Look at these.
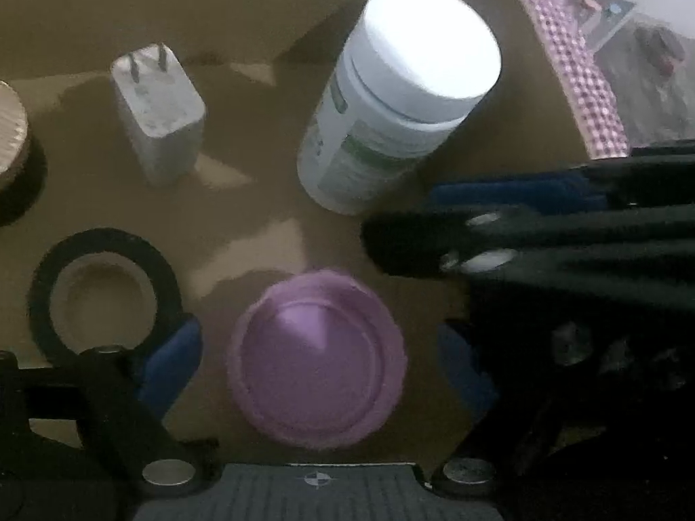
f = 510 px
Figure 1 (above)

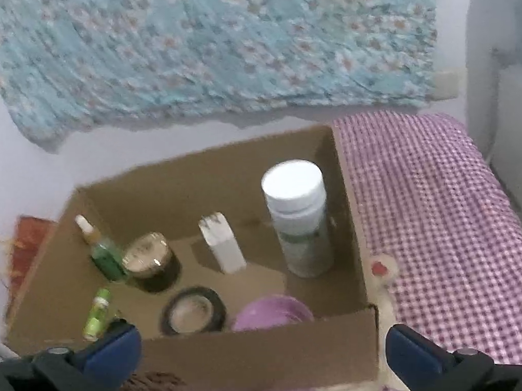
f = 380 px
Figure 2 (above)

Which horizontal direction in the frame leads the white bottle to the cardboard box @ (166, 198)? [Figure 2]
left
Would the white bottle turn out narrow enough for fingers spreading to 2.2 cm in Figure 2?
no
